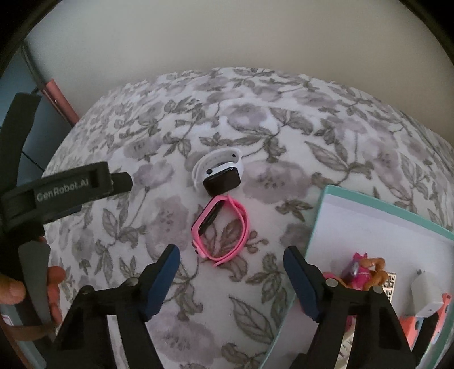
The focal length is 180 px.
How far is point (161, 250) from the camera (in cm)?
16.8
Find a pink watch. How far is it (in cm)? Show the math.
Pixel: (218, 201)
Endpoints: (202, 257), (241, 203)
Size in the image = sqrt((241 - 202)**2 + (257 - 203)**2) = 67 px
Real size ~ 6.0 cm
Depth = focal length * real size / size in the image = 180 * 6.0 / 67 = 16.1 cm
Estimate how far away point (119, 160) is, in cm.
24.2
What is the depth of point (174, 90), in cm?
31.9
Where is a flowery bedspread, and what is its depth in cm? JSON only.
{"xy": [305, 133], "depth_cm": 20.0}
